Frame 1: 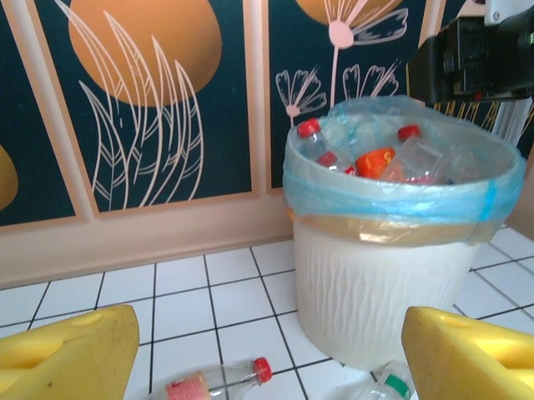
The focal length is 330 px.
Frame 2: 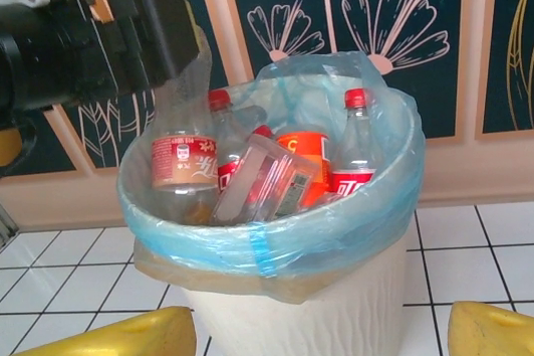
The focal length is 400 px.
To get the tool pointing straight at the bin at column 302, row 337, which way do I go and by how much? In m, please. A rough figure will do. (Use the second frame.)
0.01 left, 0.19 down

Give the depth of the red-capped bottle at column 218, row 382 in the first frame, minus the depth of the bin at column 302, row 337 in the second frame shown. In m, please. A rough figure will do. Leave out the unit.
0.12

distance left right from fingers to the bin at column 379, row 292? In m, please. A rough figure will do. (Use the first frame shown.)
0.13 right

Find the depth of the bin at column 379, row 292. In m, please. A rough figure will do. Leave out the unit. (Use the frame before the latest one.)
0.37

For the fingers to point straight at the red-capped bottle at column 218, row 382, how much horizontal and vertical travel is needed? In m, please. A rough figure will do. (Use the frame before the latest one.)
0.07 left, 0.35 down

